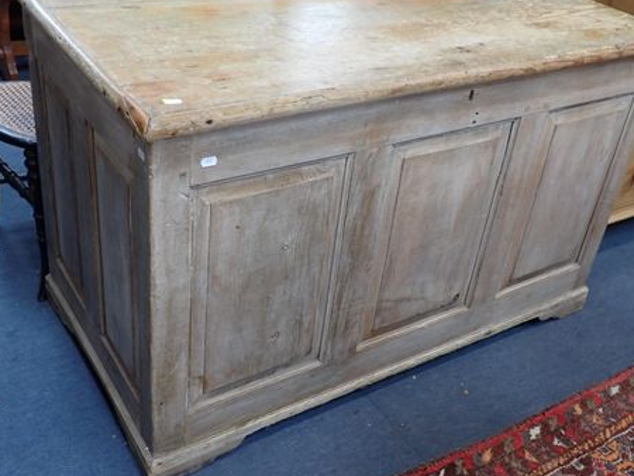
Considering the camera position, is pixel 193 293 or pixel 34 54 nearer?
pixel 193 293

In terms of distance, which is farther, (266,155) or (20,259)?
(20,259)

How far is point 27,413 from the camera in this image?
5.26ft

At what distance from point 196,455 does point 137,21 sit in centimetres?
87

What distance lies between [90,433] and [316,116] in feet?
2.88

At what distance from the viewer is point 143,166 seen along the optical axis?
1113 millimetres

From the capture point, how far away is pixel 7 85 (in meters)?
1.98

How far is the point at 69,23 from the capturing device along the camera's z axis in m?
1.29

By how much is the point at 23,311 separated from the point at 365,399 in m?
0.91

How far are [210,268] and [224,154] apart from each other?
0.23 meters

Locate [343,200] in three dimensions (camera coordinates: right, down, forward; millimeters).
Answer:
(49, -71, 1360)

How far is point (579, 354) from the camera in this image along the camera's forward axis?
1.97 m

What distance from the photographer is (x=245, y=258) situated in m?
1.31

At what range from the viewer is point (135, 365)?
4.68 ft

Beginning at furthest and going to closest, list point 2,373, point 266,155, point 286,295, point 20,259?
point 20,259
point 2,373
point 286,295
point 266,155

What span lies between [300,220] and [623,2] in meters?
1.12

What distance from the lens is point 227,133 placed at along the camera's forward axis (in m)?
1.13

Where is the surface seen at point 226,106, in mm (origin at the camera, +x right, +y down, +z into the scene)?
(-138, -200, 1086)

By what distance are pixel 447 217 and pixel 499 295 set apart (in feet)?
1.29

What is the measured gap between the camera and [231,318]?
4.50ft

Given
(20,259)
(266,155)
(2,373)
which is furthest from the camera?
(20,259)

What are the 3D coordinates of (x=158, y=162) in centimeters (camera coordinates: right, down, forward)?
(-24, -11, 109)

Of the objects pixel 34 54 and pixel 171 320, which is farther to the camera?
pixel 34 54
